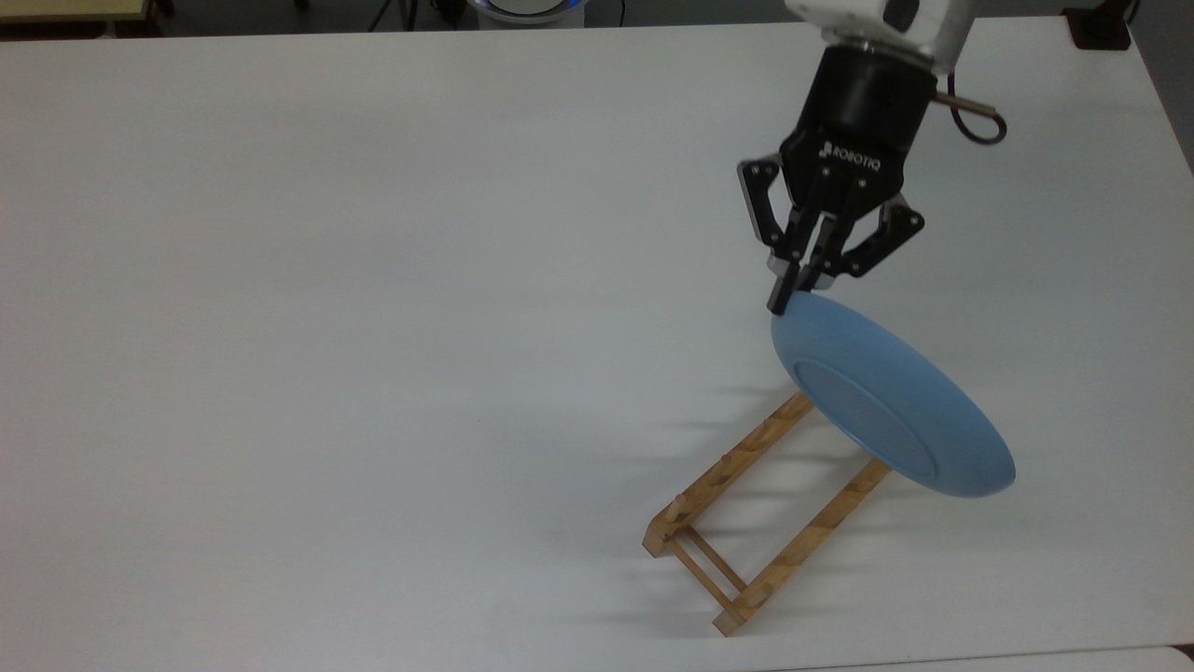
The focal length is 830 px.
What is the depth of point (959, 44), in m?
0.511
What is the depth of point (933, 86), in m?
0.524
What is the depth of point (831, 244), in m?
0.556
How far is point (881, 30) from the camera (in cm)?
49.7
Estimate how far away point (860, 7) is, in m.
0.463
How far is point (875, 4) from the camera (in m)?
0.458
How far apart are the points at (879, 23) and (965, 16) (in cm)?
6.4
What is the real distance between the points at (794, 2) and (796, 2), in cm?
0.2
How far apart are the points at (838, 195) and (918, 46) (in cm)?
10.1
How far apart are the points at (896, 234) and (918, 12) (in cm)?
14.0
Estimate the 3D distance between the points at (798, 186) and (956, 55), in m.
0.122
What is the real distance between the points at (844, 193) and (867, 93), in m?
0.067
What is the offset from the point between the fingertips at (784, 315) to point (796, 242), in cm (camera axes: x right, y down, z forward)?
0.3, -4.9, -2.4
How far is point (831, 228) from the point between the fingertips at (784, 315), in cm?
6.8
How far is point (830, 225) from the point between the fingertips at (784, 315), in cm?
6.9
